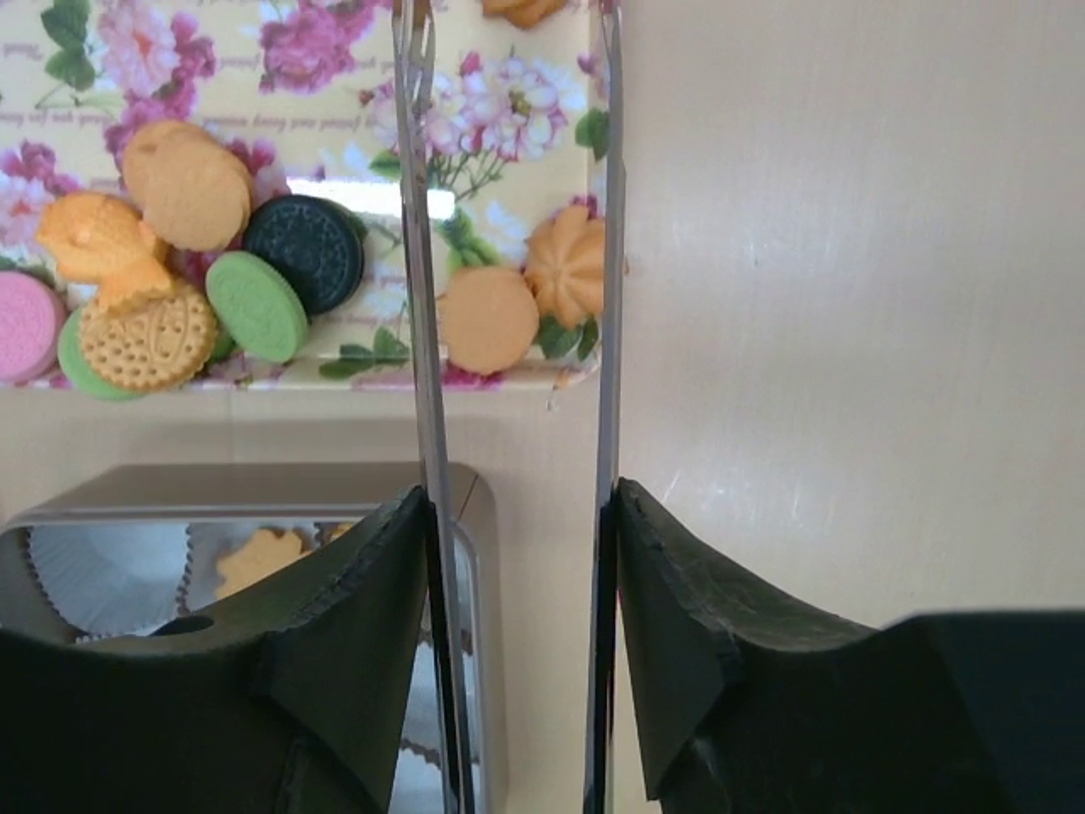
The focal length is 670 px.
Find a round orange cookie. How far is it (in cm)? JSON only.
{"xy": [487, 306], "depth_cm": 25.4}
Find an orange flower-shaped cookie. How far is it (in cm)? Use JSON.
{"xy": [567, 246], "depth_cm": 24.6}
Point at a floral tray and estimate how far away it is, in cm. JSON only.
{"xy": [283, 77], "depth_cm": 25.0}
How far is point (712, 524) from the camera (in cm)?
29.1
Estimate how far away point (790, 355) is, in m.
0.27
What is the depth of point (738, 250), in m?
0.26
